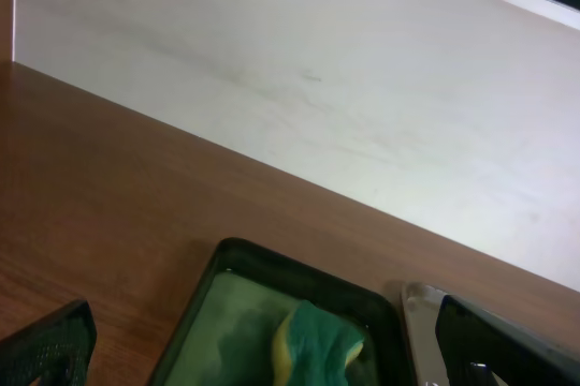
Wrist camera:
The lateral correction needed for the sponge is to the right.
